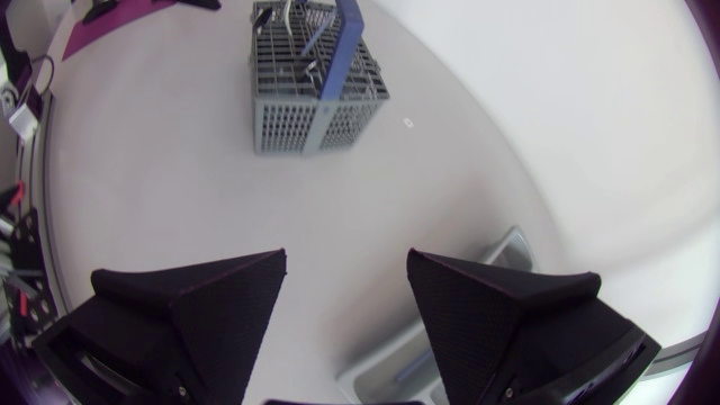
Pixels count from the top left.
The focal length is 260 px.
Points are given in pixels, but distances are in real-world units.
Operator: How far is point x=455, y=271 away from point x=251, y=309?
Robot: 7 centimeters
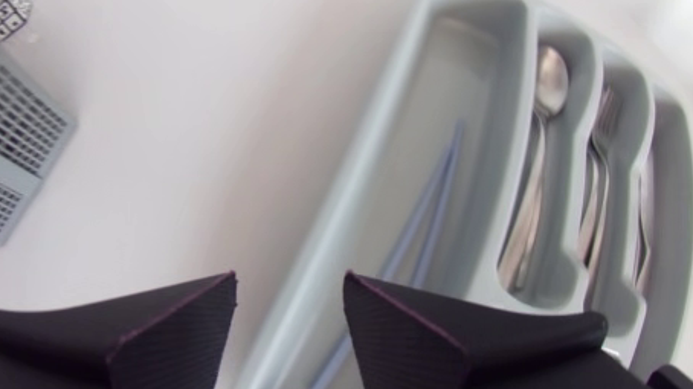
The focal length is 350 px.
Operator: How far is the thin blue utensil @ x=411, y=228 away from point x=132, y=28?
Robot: 32 centimeters
